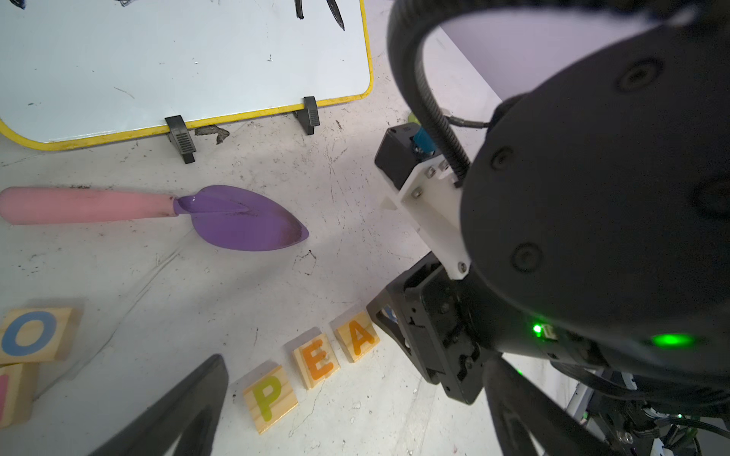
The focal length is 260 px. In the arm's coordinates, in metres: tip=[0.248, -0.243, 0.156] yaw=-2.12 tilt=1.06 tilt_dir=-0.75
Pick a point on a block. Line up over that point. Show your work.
Block: at (270, 396)
Going straight down, the gripper lands at: (300, 383)
Offset right in the picture ≈ -0.023 m
Offset up in the picture ≈ -0.009 m
Picture right, in the arm's axes = (cos(yaw), sin(yaw)) = (cos(-2.12), sin(-2.12)) = (-0.522, -0.853)
Picture up, in the arm's axes = (-sin(yaw), cos(yaw)) = (0.853, -0.522)
Move = offset right × picture right + offset up × picture up = -0.023 × (-0.522, -0.853) + (-0.009) × (0.853, -0.522) = (0.004, 0.024) m
New position = tip + move = (0.248, -0.243) + (0.004, 0.024) = (0.252, -0.219) m
Distance to move = √(0.004² + 0.024²) = 0.024 m
Lined up to begin with (within 0.02 m)? 0.024 ≥ 0.02, so no
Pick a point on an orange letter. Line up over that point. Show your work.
Orange letter: at (356, 328)
Going straight down, the gripper lands at: (300, 383)
Offset right in the picture ≈ 0.044 m
Offset up in the picture ≈ 0.040 m
Picture right, in the arm's axes = (cos(yaw), sin(yaw)) = (cos(-2.12), sin(-2.12)) = (-0.522, -0.853)
Picture up, in the arm's axes = (-sin(yaw), cos(yaw)) = (0.853, -0.522)
Move = offset right × picture right + offset up × picture up = 0.044 × (-0.522, -0.853) + 0.040 × (0.853, -0.522) = (0.011, -0.058) m
New position = tip + move = (0.248, -0.243) + (0.011, -0.058) = (0.259, -0.301) m
Distance to move = √(0.011² + (-0.058)²) = 0.059 m
Lined up to begin with (within 0.02 m)? 0.059 ≥ 0.02, so no
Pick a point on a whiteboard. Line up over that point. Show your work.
Whiteboard: at (105, 67)
Going straight down, the gripper lands at: (300, 383)
Offset right in the picture ≈ -0.191 m
Offset up in the picture ≈ 0.202 m
Picture right, in the arm's axes = (cos(yaw), sin(yaw)) = (cos(-2.12), sin(-2.12)) = (-0.522, -0.853)
Picture up, in the arm's axes = (-sin(yaw), cos(yaw)) = (0.853, -0.522)
Move = offset right × picture right + offset up × picture up = -0.191 × (-0.522, -0.853) + 0.202 × (0.853, -0.522) = (0.272, 0.057) m
New position = tip + move = (0.248, -0.243) + (0.272, 0.057) = (0.520, -0.186) m
Distance to move = √(0.272² + 0.057²) = 0.278 m
Lined up to begin with (within 0.02 m)? 0.278 ≥ 0.02, so no
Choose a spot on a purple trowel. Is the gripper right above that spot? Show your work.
Purple trowel: at (239, 220)
Going straight down, the gripper lands at: (300, 383)
Offset right in the picture ≈ -0.069 m
Offset up in the picture ≈ 0.110 m
Picture right, in the arm's axes = (cos(yaw), sin(yaw)) = (cos(-2.12), sin(-2.12)) = (-0.522, -0.853)
Picture up, in the arm's axes = (-sin(yaw), cos(yaw)) = (0.853, -0.522)
Move = offset right × picture right + offset up × picture up = -0.069 × (-0.522, -0.853) + 0.110 × (0.853, -0.522) = (0.130, 0.001) m
New position = tip + move = (0.248, -0.243) + (0.130, 0.001) = (0.378, -0.242) m
Distance to move = √(0.130² + 0.001²) = 0.130 m
Lined up (within 0.02 m)? 0.130 ≥ 0.02, so no
